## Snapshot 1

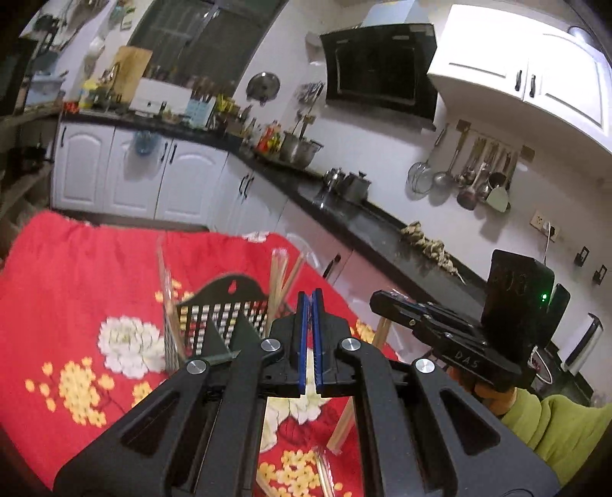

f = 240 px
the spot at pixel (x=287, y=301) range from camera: 51.7 cm.
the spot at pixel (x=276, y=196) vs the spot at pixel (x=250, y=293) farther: The spot at pixel (x=276, y=196).
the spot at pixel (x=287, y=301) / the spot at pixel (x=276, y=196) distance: 60.8 cm.
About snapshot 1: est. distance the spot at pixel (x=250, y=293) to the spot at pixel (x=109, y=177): 147.6 cm.
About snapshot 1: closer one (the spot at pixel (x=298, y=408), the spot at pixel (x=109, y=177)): The spot at pixel (x=298, y=408).
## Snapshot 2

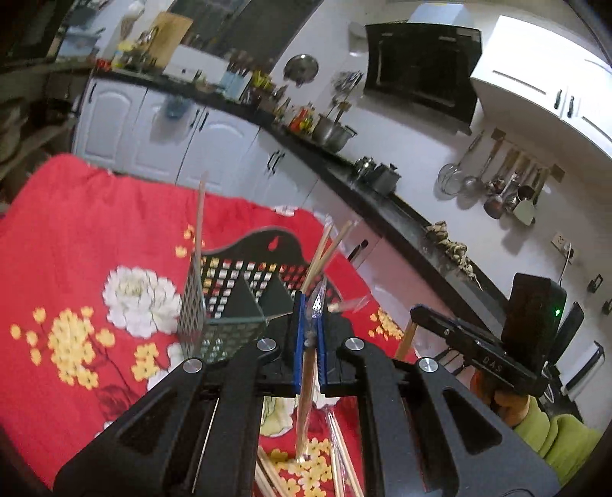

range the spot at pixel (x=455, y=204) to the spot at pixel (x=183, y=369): 121.4 cm.
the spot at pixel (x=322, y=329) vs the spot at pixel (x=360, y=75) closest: The spot at pixel (x=322, y=329).
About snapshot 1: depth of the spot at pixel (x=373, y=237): 73.1 cm.
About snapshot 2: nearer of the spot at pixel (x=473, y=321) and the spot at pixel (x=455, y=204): The spot at pixel (x=473, y=321).
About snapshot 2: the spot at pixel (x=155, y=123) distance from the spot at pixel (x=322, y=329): 156.3 cm.
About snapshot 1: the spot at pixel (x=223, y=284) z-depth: 26.4 cm.
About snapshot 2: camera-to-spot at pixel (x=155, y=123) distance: 108.8 cm.
